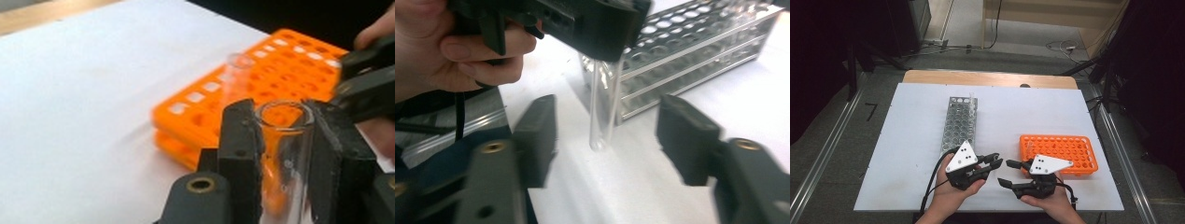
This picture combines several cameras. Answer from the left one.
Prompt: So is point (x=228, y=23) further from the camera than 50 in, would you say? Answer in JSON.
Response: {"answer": false}

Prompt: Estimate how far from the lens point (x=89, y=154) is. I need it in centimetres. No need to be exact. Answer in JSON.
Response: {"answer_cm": 31}

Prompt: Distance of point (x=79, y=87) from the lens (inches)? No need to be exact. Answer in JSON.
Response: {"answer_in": 15}

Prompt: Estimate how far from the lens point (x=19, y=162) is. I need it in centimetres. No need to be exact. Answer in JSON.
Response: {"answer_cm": 30}

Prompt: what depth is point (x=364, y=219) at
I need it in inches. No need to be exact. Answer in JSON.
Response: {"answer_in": 3}

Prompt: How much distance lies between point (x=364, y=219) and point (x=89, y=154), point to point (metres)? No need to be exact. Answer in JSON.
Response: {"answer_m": 0.27}

